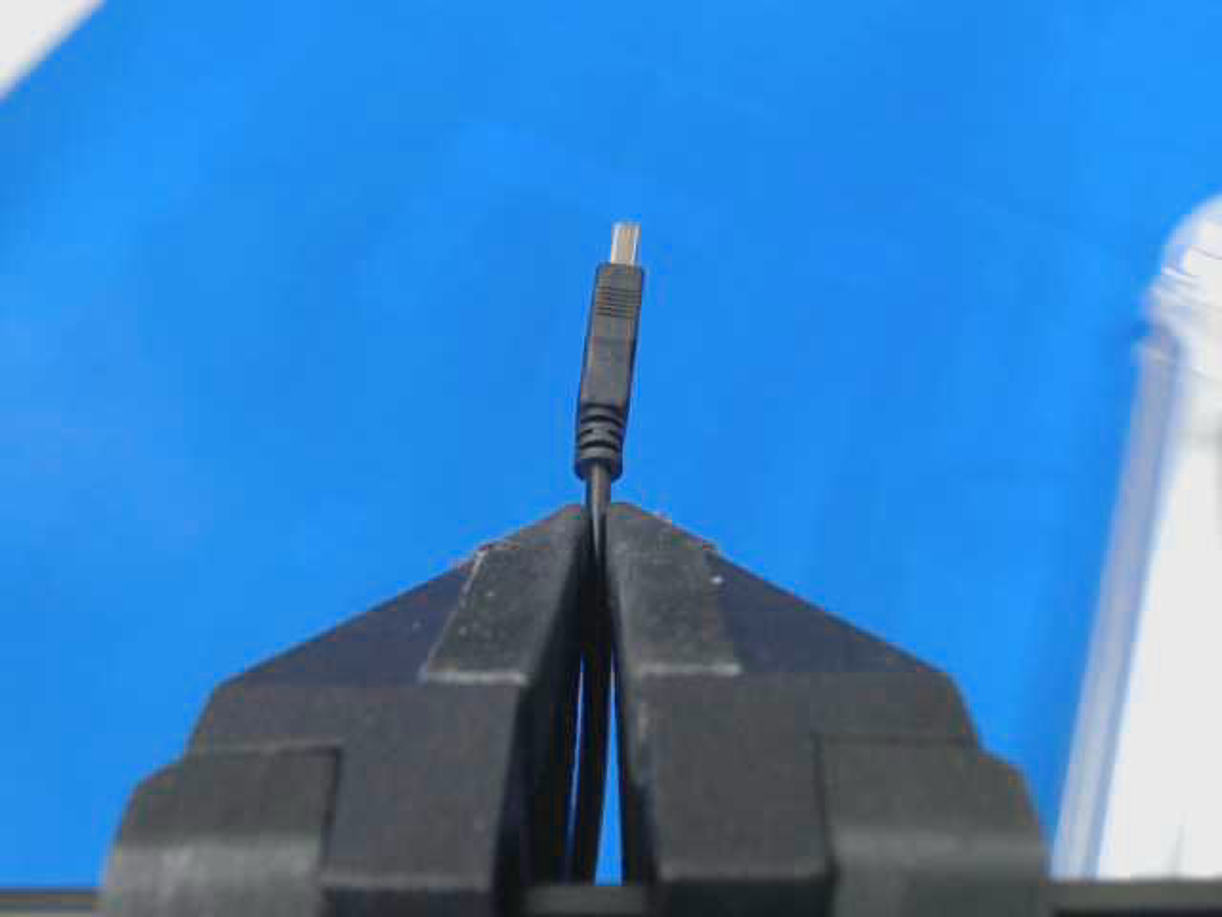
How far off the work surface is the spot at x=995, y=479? Approximately 0 mm.
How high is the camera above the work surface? Approximately 235 mm.
